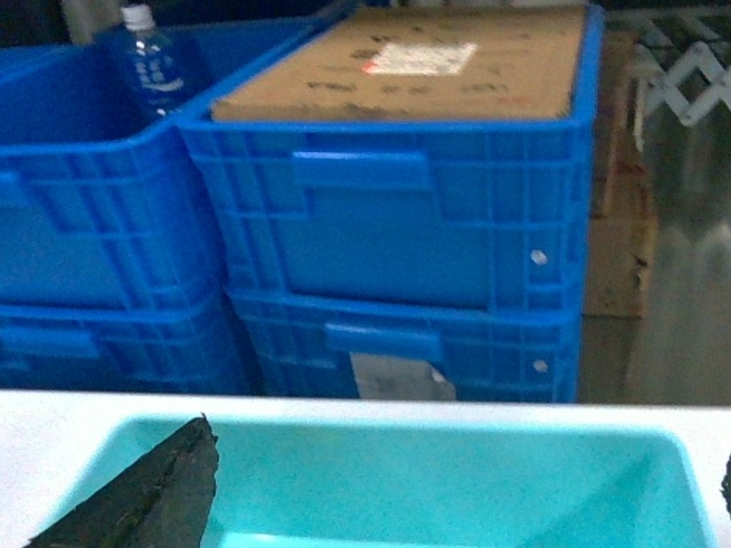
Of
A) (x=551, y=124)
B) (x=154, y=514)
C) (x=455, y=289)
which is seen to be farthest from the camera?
(x=455, y=289)

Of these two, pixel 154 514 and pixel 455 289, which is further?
pixel 455 289

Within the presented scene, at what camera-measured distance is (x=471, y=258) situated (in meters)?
0.488

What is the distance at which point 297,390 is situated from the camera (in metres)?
0.627

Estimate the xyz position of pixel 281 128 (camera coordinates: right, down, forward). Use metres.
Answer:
(-0.061, -0.108, 0.472)

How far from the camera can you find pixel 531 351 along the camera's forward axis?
0.511 meters

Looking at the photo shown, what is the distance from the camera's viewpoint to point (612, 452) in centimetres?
31.9

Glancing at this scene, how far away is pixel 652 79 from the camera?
122.0 centimetres

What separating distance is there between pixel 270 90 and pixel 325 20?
0.332 m

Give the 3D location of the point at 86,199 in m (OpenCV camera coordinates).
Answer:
(-0.222, -0.059, 0.517)

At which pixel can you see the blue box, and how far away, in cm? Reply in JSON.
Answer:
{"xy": [638, 450], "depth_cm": 31.5}

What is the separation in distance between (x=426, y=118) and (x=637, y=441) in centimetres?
27.5

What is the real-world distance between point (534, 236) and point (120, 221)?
32.9cm

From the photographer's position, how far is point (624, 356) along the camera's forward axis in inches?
35.86

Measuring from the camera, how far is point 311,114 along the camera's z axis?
1.663 feet

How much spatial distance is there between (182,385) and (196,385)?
0.014 metres

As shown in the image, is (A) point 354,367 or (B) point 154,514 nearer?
(B) point 154,514

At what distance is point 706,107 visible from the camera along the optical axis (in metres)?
1.222
